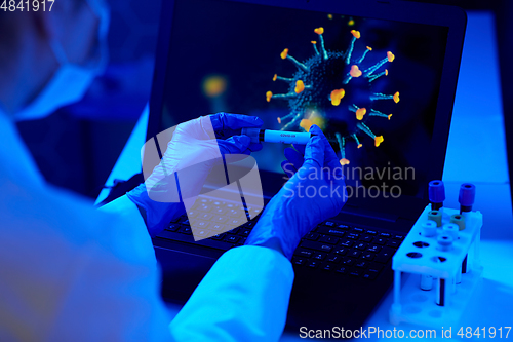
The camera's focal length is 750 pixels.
The blue latex glove @ (193, 164) lies at a distance from the white label on test tube @ (286, 137) of about 13.6 cm.
The distance between the lens and the laptop keyboard is 98.1 cm.
The test tube rack @ (436, 270) and the test tube @ (442, 281) sit about 3.2 cm from each other.
Looking at the blue latex glove @ (193, 164) and the test tube rack @ (436, 270), what sits nearer the lens is the test tube rack.
A straight line from the spot at pixel (423, 44) to the laptop keyboard @ (311, 248) would be 31.5 cm long.
From the lens, the white label on test tube @ (286, 137) is about 104.3 cm away.
The distance between the lens and the test tube @ (442, 281) is 85.4 cm.
